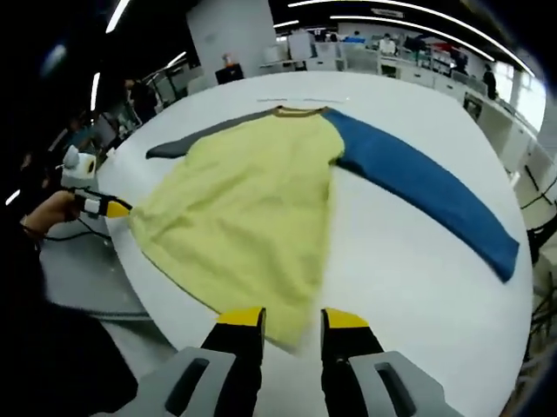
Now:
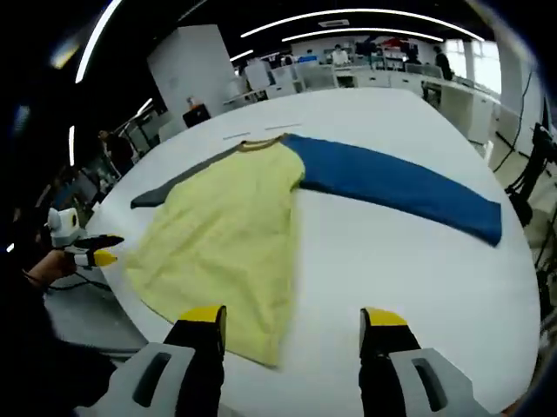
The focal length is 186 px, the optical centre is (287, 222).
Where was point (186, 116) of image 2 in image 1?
[219, 73]
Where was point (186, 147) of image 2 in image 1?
[216, 102]
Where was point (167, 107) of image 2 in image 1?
[200, 62]
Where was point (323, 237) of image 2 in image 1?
[355, 222]
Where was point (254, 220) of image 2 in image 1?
[286, 188]
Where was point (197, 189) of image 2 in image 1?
[224, 145]
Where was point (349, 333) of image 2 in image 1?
hidden
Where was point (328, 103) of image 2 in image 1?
[371, 88]
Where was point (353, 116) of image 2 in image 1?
[396, 108]
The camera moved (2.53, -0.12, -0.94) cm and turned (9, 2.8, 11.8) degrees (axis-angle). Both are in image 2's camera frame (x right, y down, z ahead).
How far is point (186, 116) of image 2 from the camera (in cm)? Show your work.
Same point in image 1: (219, 73)
Lens distortion: too large to triangulate
Estimated depth: about 221.1 cm
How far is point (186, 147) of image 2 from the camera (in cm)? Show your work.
Same point in image 1: (216, 102)
Lens distortion: too large to triangulate
Estimated depth: about 72.8 cm
